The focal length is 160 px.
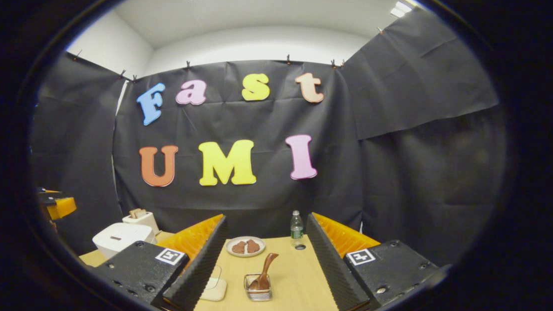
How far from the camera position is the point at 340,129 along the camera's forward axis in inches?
42.38

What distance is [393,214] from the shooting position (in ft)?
2.345

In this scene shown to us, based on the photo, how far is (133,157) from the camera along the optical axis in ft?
2.655

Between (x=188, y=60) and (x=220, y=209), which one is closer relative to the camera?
(x=220, y=209)

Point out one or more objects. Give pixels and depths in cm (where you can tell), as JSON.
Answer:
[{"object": "wooden spoon", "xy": [266, 269], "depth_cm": 38.9}, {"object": "cooker", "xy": [122, 238]}, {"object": "rice tub", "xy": [215, 286]}, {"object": "small wire chopstick holder", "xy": [258, 294]}]

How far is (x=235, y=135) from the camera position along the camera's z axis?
1.041 meters

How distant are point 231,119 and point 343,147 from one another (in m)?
0.801

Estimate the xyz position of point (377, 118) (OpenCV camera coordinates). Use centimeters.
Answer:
(65.1, -26.3, 86.0)

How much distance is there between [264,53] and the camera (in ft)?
4.101

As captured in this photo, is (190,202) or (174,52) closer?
(190,202)

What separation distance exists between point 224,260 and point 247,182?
0.560m

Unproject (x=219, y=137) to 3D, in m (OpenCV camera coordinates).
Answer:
(-0.378, -0.138, 1.015)

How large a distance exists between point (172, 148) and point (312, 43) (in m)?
1.700

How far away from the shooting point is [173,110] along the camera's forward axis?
3.167 ft

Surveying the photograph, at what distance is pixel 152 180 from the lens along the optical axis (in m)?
0.843

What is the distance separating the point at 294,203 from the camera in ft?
3.257

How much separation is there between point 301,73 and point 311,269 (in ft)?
4.770
